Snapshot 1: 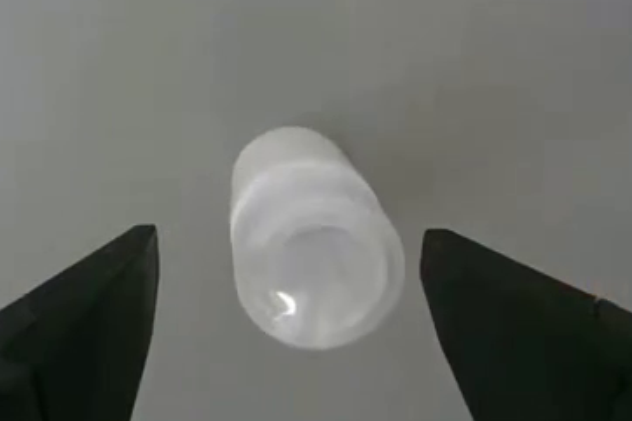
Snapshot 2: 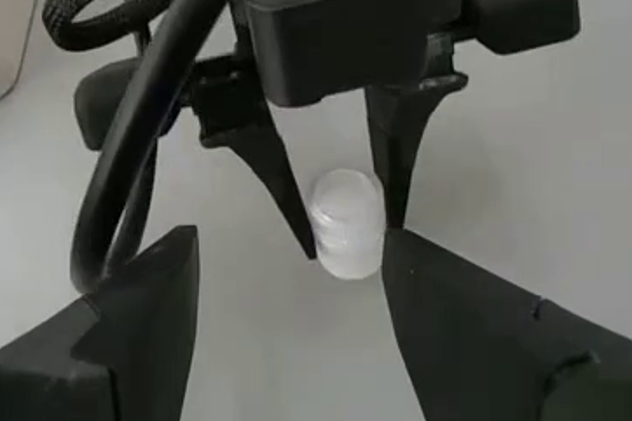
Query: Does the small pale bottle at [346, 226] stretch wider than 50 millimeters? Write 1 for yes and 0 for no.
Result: 0
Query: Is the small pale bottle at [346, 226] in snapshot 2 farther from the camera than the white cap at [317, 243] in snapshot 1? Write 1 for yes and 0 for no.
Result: 1
